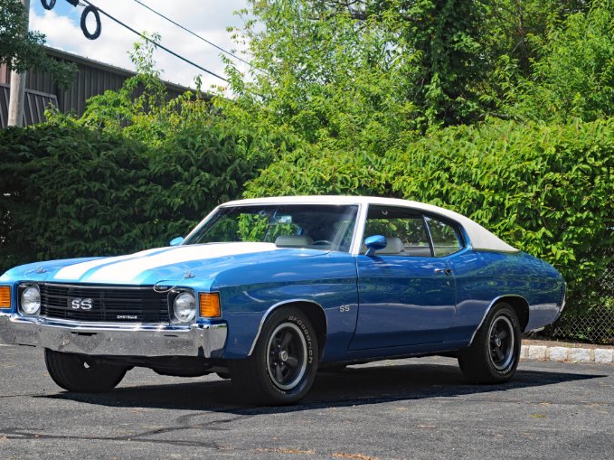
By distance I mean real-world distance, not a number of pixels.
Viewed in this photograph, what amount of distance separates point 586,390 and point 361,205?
2566mm

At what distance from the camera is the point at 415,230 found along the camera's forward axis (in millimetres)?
9642

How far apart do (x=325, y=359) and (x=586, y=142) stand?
6.23 m

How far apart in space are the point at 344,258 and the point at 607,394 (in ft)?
8.63

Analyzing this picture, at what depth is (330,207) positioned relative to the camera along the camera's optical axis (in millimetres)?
9065

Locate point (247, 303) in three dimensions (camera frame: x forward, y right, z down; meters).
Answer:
(7.56, -0.41, 0.51)

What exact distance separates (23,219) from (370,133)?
6.75m

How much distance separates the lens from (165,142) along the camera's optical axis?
664 inches

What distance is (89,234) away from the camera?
54.1 ft

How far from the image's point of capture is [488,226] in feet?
45.1

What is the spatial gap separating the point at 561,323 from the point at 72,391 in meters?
7.42

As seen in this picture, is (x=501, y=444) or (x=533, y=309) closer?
(x=501, y=444)

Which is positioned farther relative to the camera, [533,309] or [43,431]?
[533,309]

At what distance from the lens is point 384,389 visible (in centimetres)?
929

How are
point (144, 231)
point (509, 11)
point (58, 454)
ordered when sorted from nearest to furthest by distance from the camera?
point (58, 454), point (144, 231), point (509, 11)

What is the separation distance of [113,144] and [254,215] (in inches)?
324

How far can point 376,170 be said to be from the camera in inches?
588

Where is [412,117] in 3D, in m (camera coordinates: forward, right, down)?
(26.70, 2.59, -2.76)

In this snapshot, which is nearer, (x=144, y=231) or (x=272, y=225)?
(x=272, y=225)

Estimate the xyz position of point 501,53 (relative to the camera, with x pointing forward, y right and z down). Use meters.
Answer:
(32.52, 5.79, -5.25)

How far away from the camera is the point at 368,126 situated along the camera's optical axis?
20386 millimetres

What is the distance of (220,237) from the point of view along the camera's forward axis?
31.4ft

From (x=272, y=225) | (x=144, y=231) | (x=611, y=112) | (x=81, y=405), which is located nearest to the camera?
(x=81, y=405)
